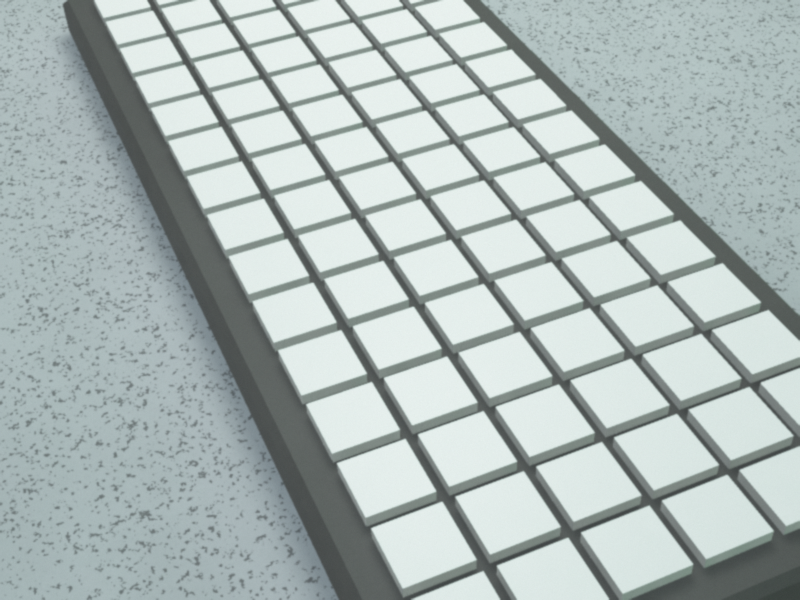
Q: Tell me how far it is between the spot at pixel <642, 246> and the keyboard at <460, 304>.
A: It's about 5.1 cm.
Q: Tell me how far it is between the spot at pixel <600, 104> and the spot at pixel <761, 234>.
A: It's about 7.6 cm.
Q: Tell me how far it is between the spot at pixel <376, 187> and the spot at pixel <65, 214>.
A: It's about 9.4 cm.
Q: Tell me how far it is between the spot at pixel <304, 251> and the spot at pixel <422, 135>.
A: It's about 5.7 cm.
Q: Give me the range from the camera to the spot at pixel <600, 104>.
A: Roughly 39.2 cm.
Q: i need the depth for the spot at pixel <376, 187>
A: Looks like 33.6 cm.
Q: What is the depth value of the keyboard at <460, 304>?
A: About 30.0 cm from the camera.
